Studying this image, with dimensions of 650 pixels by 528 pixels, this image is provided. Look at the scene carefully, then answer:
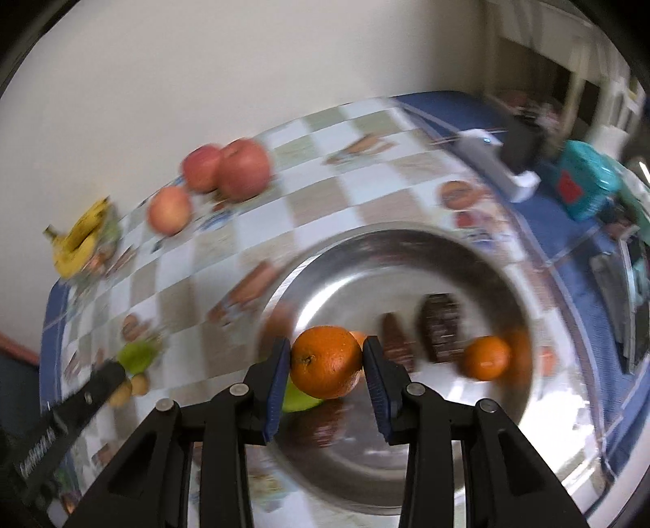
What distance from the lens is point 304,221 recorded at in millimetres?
257

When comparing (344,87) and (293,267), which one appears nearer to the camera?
(293,267)

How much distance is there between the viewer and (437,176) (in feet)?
0.805

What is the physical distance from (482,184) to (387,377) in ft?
0.847

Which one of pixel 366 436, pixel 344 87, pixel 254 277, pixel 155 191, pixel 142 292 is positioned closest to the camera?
pixel 366 436

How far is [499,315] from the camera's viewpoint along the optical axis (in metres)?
0.171

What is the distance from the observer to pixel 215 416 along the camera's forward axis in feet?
0.201

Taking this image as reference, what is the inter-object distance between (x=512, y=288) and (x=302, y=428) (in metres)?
0.194

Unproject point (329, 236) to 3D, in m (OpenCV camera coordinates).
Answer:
(0.005, -0.041, 0.242)

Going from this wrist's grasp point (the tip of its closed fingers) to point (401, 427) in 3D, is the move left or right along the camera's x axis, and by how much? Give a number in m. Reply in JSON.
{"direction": "right", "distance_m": 0.023}

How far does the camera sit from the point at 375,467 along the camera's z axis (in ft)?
0.506

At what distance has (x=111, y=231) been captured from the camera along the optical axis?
34.4 cm

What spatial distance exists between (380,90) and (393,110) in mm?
83

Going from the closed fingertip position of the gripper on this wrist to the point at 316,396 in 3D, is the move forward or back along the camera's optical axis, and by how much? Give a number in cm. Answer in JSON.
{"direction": "back", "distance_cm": 1.8}

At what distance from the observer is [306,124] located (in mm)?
349

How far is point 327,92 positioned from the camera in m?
0.343

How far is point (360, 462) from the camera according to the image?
0.159m

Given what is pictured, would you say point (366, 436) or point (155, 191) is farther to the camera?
point (155, 191)

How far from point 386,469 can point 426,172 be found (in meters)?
0.301

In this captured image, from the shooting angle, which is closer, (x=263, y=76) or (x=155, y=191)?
(x=263, y=76)

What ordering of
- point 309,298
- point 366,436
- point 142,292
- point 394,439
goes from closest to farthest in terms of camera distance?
point 394,439 < point 366,436 < point 309,298 < point 142,292

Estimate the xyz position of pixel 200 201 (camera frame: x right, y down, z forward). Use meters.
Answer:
(-0.192, -0.121, 0.340)

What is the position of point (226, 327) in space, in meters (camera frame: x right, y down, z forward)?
(-0.097, 0.049, 0.235)

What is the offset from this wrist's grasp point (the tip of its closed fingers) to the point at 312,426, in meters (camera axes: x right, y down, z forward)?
(-0.009, 0.068, 0.026)

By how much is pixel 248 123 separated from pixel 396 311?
0.382 m

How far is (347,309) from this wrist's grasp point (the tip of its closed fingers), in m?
0.089

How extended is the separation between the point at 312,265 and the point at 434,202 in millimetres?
143
